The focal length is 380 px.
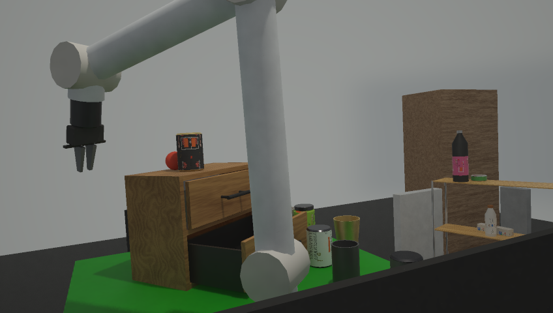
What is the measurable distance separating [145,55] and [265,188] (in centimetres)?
38.8

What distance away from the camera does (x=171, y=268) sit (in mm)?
981

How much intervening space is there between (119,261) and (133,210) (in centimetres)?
30.4

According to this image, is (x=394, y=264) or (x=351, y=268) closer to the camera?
(x=394, y=264)

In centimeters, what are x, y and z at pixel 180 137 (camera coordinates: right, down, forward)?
(-27.0, -5.4, 105.9)

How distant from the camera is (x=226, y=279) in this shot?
92.5cm

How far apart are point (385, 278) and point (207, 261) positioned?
555 mm

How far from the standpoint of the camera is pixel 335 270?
3.042 ft

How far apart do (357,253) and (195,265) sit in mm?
412

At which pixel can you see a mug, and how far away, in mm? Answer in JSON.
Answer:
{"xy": [345, 259], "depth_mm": 910}

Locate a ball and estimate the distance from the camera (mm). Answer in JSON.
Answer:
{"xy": [172, 160], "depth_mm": 1116}

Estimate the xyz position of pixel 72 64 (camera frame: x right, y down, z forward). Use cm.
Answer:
(-43.6, -19.8, 80.6)

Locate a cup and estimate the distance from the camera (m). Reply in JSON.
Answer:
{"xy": [347, 227], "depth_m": 1.149}

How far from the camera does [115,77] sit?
881 mm

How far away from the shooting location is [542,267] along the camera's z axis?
0.653m

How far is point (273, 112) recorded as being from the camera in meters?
0.684

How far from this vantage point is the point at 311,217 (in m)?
1.383

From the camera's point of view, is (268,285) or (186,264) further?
(186,264)

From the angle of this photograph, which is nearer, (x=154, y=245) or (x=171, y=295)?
(x=171, y=295)

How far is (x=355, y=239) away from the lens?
116.3 centimetres

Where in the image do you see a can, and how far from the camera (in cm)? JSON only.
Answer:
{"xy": [190, 152], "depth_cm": 105.8}
